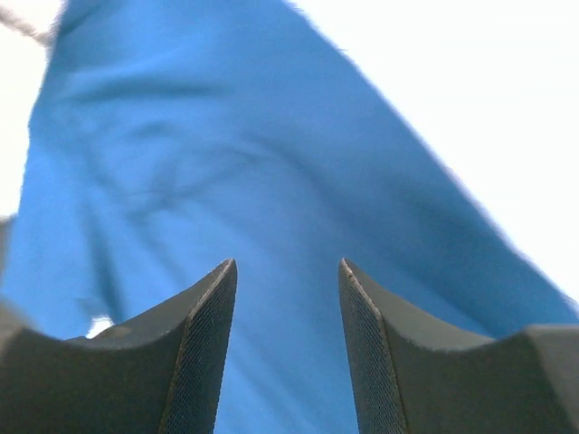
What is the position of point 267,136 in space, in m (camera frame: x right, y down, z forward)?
(-0.016, -0.060, 0.253)

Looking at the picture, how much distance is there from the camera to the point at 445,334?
2.87 inches

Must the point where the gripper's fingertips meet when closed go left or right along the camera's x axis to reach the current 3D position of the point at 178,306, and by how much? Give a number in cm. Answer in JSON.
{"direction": "left", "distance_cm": 2.8}

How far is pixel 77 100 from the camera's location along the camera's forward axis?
0.34 m

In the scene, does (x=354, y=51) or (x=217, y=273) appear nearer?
(x=217, y=273)

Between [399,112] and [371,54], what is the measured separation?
4.1 cm

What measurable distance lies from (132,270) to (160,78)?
6.69 inches

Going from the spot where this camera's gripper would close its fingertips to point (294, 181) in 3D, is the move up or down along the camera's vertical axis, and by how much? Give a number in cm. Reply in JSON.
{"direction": "up", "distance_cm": 4.7}

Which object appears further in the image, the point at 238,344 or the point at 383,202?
the point at 238,344

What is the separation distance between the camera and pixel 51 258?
1.219ft

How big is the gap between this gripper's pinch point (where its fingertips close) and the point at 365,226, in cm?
9.3

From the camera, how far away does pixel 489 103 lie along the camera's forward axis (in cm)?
19.3

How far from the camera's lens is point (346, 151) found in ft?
0.75

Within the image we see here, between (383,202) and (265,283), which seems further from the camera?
(265,283)

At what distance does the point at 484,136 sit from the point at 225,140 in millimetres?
173

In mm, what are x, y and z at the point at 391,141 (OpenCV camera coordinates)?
(62, -49, 216)

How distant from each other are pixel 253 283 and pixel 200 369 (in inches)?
6.93

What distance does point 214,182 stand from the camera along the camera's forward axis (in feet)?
0.90

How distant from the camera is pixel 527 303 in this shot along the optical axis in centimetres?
19.1

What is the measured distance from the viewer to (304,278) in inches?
9.80

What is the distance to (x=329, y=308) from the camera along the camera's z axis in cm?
24.2

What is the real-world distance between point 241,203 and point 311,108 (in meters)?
0.09

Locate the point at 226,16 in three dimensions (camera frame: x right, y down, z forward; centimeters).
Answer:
(-4.7, -15.1, 26.1)

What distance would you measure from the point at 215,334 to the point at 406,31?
0.20 metres

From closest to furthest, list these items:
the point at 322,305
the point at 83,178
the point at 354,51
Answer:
the point at 354,51, the point at 322,305, the point at 83,178

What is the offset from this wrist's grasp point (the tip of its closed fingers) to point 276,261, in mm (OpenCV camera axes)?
(-8, 10, 108)

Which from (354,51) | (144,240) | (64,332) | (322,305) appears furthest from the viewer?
(64,332)
